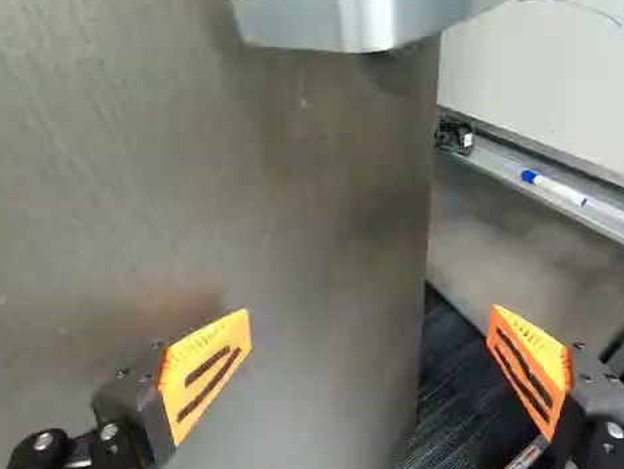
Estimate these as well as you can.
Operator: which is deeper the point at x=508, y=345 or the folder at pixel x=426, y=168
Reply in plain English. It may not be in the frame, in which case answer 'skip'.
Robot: skip
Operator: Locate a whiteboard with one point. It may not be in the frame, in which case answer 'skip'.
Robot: x=607, y=28
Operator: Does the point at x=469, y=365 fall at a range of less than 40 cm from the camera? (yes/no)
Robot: No
